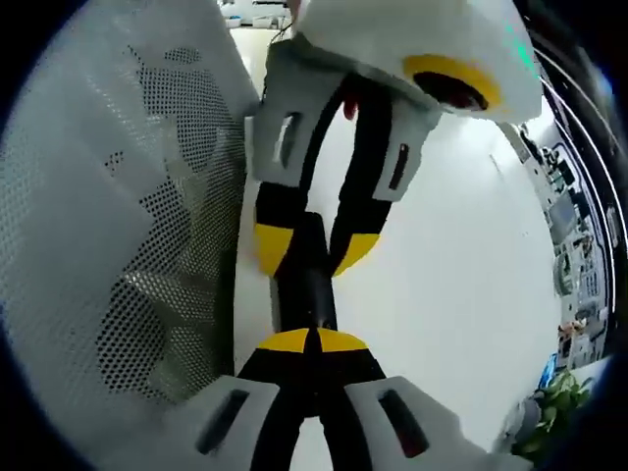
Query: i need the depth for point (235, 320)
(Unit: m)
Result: ~0.130 m.
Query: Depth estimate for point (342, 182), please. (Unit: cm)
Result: ~19.6 cm.
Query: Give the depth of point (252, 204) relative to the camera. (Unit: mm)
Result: ~166 mm.
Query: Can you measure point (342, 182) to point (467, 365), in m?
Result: ~0.256 m.
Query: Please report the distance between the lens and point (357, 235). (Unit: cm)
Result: ~11.1 cm.
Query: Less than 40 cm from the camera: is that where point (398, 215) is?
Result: Yes.
